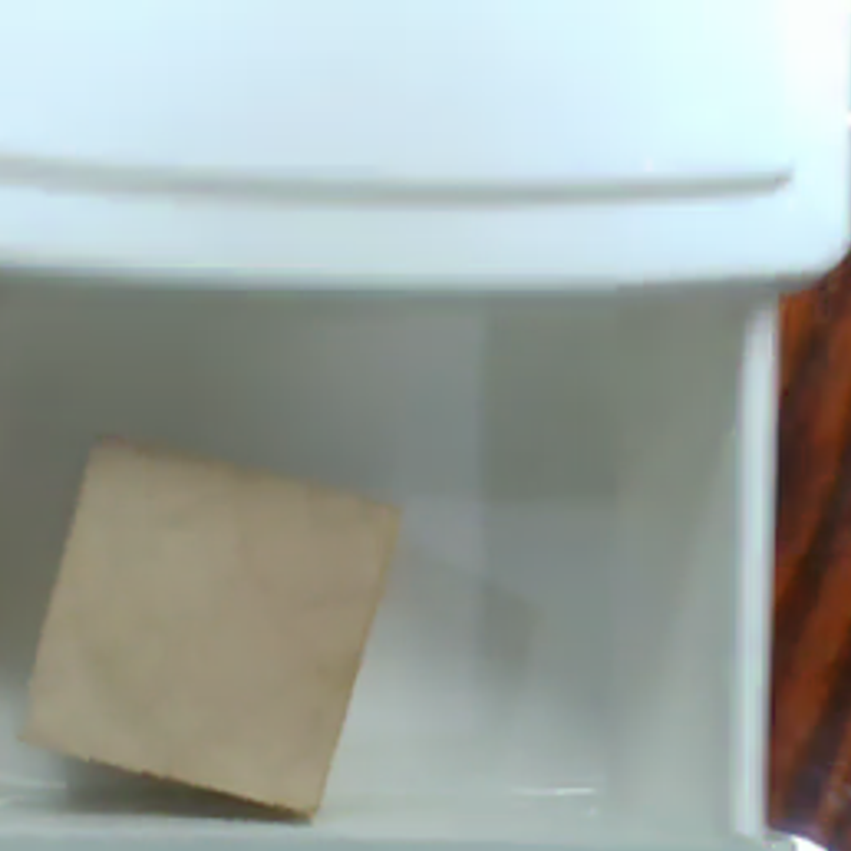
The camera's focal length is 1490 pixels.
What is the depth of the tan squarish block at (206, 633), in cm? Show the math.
Actual size ≈ 5.6 cm
Endpoints: (170, 777), (248, 470)
Size in the image = √((248 - 170)² + (777 - 470)²) = 317 px
Depth = focal length × actual size / size in the image = 1490 × 5.6 / 317 = 26.3 cm
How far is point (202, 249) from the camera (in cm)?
23.2
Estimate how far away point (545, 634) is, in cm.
32.5
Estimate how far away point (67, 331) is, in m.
0.313
